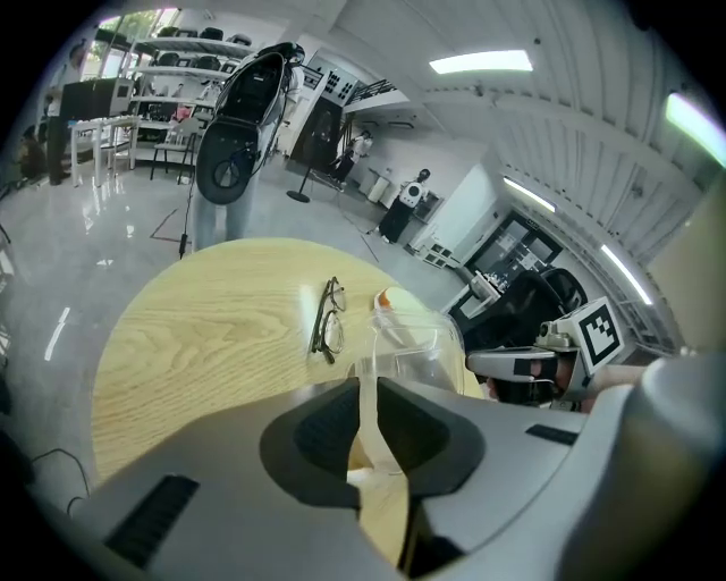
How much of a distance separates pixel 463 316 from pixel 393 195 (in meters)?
3.852

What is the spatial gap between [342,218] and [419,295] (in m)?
1.871

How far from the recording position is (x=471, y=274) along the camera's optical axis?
4.673m

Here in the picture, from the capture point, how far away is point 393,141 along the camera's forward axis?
3901 mm

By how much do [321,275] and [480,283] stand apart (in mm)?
1877

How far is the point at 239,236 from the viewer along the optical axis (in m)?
1.130

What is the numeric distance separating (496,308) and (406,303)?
0.772m

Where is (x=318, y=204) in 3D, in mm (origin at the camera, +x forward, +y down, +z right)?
(2776, -1556, -836)

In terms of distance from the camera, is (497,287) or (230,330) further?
(497,287)

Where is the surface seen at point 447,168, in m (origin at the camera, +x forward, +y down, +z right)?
(2.894, -2.577, 1.696)

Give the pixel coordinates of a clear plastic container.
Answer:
(413, 352)

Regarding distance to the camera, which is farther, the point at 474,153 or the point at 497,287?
the point at 474,153

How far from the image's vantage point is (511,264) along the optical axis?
3.868 meters

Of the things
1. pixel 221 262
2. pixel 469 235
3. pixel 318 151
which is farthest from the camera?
pixel 469 235

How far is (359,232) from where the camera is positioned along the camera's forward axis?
2818 mm

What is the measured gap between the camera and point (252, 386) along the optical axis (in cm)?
14.3

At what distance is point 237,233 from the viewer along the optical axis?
1092 millimetres

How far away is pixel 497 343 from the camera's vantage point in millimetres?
812
